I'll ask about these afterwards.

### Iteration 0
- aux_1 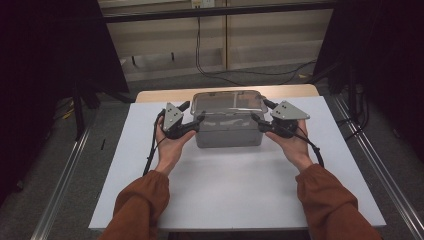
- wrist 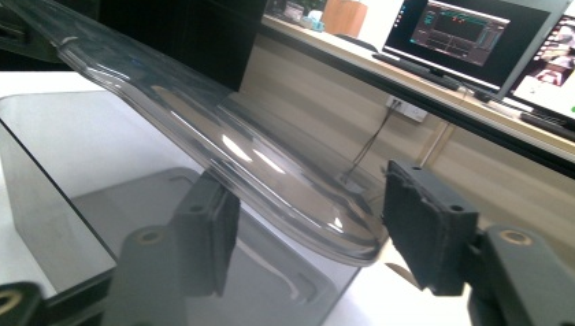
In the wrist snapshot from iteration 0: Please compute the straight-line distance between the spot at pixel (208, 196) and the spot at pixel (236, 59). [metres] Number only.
1.33

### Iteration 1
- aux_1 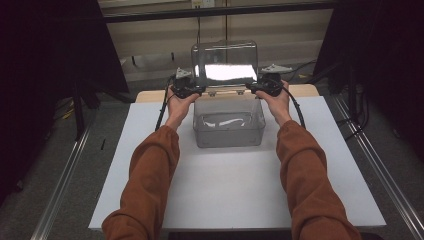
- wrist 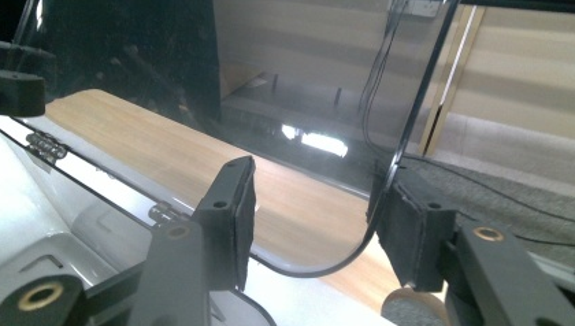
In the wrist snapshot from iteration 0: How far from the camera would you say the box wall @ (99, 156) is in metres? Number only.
0.26
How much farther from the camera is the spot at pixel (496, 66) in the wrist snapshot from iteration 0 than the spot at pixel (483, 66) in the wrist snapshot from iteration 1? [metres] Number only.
0.32
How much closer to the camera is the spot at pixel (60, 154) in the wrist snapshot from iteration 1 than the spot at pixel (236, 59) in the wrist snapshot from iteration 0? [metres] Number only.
1.15
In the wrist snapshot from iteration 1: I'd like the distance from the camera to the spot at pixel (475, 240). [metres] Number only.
0.06
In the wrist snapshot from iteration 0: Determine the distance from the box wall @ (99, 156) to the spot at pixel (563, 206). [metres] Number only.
1.46
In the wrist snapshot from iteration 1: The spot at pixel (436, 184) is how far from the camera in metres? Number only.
1.23
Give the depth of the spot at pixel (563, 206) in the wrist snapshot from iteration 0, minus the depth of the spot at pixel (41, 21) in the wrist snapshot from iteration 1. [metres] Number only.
0.91
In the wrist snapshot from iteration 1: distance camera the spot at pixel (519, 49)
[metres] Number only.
0.96
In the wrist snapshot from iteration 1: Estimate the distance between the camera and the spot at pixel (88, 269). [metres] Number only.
0.21
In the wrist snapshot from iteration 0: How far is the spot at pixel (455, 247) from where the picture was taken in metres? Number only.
0.07
